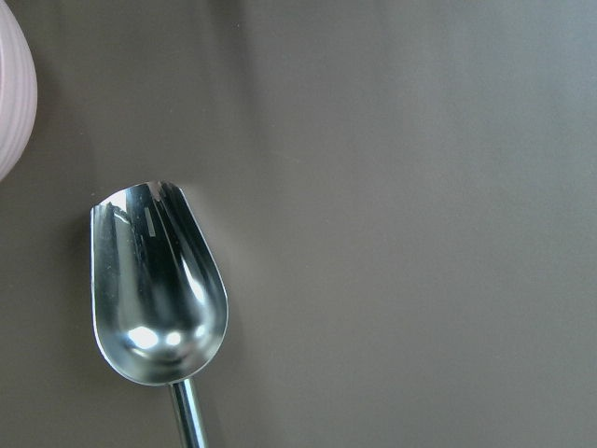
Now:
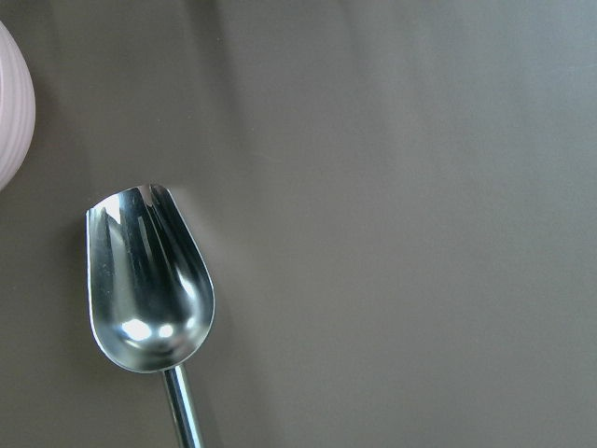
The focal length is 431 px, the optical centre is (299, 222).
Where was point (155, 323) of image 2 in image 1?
[162, 330]
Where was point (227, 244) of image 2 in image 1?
[240, 246]
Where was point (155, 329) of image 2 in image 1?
[162, 336]
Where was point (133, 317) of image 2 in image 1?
[139, 324]
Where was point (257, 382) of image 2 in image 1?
[268, 393]
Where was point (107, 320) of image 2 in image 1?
[112, 327]
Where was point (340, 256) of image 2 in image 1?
[360, 263]
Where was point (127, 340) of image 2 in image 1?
[133, 348]
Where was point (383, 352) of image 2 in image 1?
[402, 365]
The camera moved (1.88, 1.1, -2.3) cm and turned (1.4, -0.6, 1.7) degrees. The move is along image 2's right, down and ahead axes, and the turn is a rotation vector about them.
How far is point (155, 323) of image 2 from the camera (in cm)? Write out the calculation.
Match in image 1: (162, 330)
Lens distortion: small
Without the rotation = (162, 330) rotated by (-1.4, 0.6, -1.7) degrees = (169, 345)
Parallax in y = 345 - 323 = 22 px
Pixels from centre = 345 - 222 = 123 px
Depth = (focal length × move down - pixels from centre × move ahead) / parallax = (431 × 1.1 - 123 × (-2.3)) / 22 = (474.1 - (-282.9)) / 22 = 757 / 22 = 34.4 cm
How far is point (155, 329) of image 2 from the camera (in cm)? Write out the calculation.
Match in image 1: (162, 336)
Lens distortion: small
Without the rotation = (162, 336) rotated by (-1.4, 0.6, -1.7) degrees = (170, 351)
Parallax in y = 351 - 329 = 22 px
Pixels from centre = 351 - 222 = 129 px
Depth = (focal length × move down - pixels from centre × move ahead) / parallax = (431 × 1.1 - 129 × (-2.3)) / 22 = (474.1 - (-296.7)) / 22 = 770.8 / 22 = 35.0 cm
